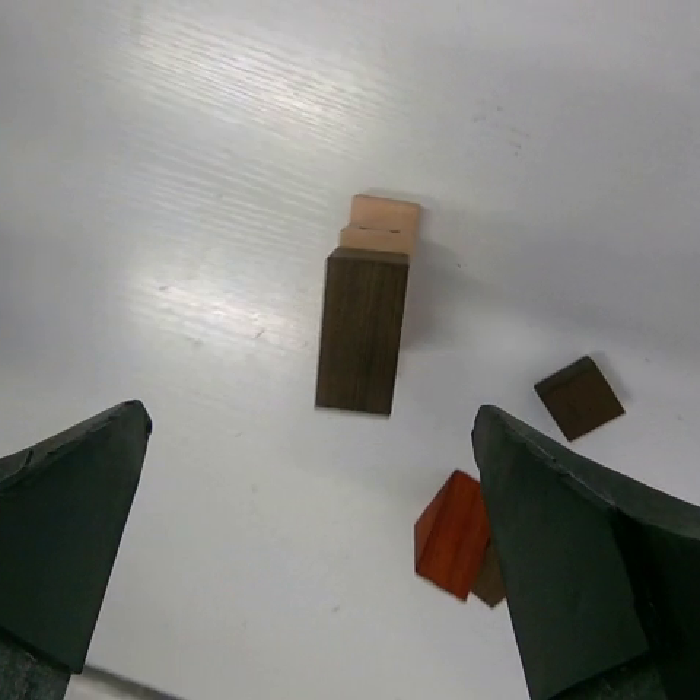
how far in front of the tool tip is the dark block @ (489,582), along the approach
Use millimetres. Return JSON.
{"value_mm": 16}

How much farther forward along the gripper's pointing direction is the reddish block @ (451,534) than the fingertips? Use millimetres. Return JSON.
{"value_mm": 30}

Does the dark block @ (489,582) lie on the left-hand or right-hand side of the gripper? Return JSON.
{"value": "right"}

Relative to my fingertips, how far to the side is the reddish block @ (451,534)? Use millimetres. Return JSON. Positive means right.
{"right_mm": 67}

